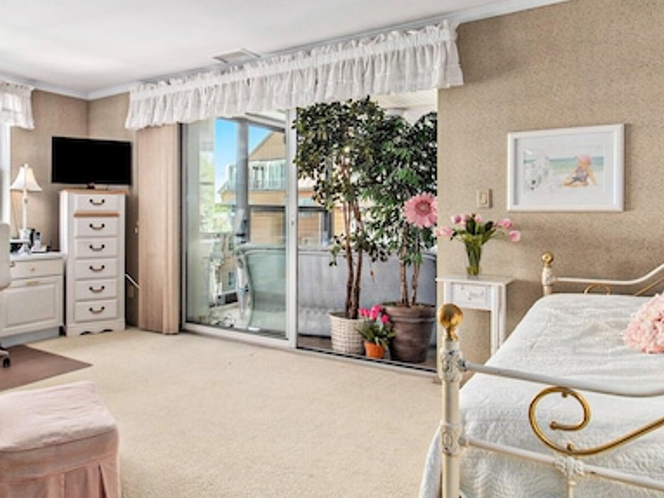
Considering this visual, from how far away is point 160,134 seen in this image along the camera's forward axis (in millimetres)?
4761

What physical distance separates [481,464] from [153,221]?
4.13m

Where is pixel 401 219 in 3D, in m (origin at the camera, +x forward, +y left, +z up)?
(4.29, -0.53, 0.24)

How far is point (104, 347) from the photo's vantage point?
4.26 metres

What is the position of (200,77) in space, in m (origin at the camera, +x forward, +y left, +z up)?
(4.37, 1.14, 1.48)

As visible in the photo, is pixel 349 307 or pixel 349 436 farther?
pixel 349 307

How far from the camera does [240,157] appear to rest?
15.4 ft

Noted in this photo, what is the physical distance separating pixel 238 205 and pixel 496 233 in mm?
2256

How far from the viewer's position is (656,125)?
10.0 feet

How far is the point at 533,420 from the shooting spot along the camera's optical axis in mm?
1209

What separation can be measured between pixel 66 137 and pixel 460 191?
12.1 ft

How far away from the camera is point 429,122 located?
423 cm

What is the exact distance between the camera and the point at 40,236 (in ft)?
15.6

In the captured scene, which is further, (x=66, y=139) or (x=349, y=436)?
(x=66, y=139)

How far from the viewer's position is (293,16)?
130 inches

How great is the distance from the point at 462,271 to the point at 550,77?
1.29m

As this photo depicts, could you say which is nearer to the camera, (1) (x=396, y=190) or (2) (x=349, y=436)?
(2) (x=349, y=436)

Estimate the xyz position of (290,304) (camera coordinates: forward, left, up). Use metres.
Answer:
(4.40, 0.36, -0.45)

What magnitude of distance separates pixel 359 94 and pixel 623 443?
9.68ft

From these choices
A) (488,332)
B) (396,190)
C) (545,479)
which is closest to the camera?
(545,479)

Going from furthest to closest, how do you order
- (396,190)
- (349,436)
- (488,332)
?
(396,190) > (488,332) > (349,436)

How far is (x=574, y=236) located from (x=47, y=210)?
4.48m

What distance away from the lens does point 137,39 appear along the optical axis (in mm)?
3612
